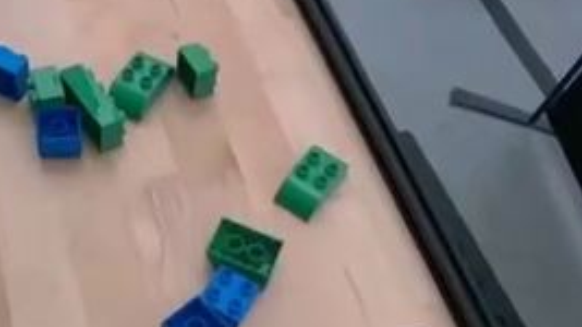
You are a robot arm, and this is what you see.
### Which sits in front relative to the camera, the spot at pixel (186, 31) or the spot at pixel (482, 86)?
spot at pixel (186, 31)

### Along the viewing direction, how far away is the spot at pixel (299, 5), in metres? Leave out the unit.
0.69

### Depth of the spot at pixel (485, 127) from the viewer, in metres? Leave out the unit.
1.92

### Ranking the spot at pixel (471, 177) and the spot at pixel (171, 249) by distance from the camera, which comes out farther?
spot at pixel (471, 177)

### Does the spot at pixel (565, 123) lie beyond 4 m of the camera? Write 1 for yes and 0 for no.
0

